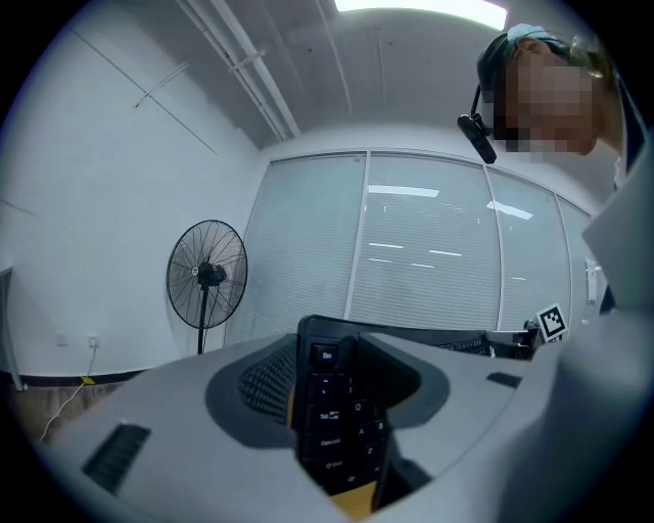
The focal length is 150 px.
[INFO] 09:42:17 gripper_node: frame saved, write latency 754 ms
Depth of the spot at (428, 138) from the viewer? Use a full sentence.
The camera sees the spot at (428, 138) at a depth of 1069 mm.
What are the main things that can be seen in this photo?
A keyboard, a fan, a white table, glass panels with blinds, a ceiling light and a person wearing a headset.
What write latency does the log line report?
754 ms
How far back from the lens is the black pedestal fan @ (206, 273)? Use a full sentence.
The black pedestal fan @ (206, 273) appears at a camera distance of 919 mm.
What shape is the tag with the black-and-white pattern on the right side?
Square
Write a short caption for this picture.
Fisheye view of an office workspace
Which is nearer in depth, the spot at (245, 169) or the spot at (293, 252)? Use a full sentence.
Of the spot at (245, 169) and the spot at (293, 252), the shallower in depth is the spot at (293, 252).
